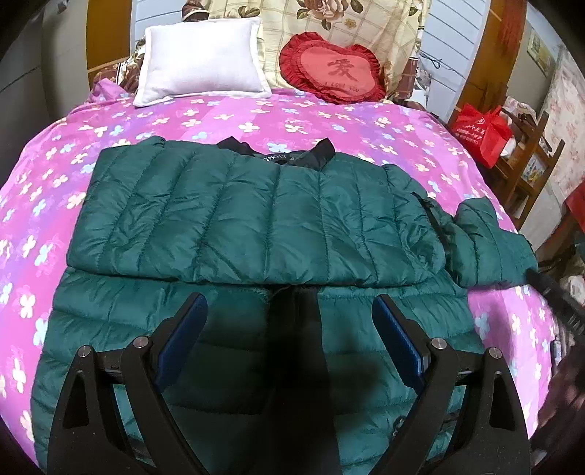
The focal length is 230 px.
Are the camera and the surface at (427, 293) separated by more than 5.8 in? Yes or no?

yes

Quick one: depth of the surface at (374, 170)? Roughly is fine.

about 12 in

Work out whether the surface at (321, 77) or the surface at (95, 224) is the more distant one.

the surface at (321, 77)

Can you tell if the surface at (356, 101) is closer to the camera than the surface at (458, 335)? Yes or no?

no

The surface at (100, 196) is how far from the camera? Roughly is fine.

about 7 in

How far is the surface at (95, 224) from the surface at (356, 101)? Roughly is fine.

about 36 in

